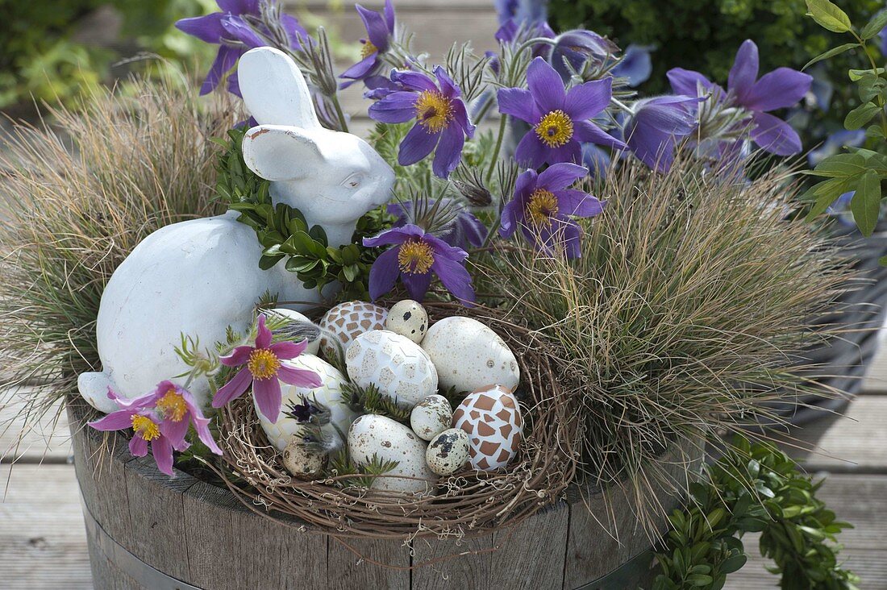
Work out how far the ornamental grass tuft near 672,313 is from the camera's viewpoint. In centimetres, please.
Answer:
81 cm
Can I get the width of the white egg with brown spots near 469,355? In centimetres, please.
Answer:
4 cm
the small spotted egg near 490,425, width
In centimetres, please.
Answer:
4 cm
